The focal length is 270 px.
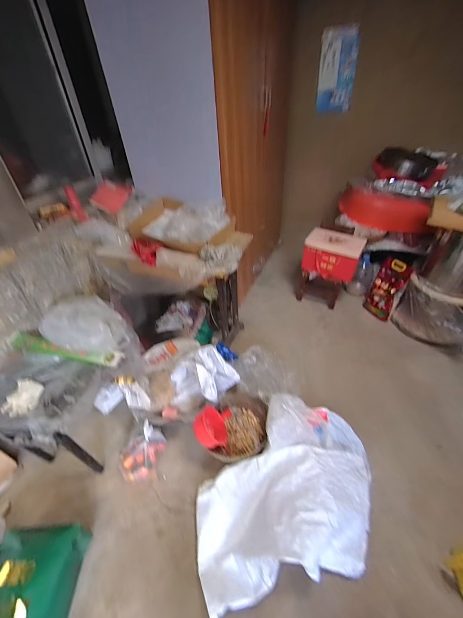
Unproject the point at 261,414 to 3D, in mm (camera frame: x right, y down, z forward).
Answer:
(152, 543, 1389)

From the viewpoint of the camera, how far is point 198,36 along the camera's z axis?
45.32 inches

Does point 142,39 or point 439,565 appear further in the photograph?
point 142,39

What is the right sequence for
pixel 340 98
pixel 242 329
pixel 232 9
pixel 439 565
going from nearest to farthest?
pixel 439 565 → pixel 232 9 → pixel 242 329 → pixel 340 98

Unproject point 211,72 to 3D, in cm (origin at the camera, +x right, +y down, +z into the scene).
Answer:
(-8.9, -104.6, 119.4)

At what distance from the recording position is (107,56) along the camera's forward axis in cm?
127.3

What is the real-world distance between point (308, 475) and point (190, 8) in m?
1.97

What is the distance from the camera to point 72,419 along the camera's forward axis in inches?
38.15

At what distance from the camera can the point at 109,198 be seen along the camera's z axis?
1579 millimetres

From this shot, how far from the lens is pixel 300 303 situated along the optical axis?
7.325 ft

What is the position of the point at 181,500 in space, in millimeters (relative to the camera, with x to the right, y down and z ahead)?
(-217, 837, 1179)

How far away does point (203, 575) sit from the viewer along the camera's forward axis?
979 mm

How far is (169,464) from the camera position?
1.34 meters

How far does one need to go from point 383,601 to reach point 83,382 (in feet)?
4.42

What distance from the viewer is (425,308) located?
1.76 m

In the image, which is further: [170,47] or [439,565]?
[170,47]

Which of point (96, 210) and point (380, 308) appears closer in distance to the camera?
point (96, 210)

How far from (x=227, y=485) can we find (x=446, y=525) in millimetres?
941

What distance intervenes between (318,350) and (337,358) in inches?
4.77

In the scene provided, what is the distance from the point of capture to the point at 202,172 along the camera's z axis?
1.48 meters

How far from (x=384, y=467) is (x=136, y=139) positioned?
2.15m

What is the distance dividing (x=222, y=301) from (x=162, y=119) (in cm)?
101.1

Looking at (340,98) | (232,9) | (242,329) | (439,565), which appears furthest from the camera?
(340,98)
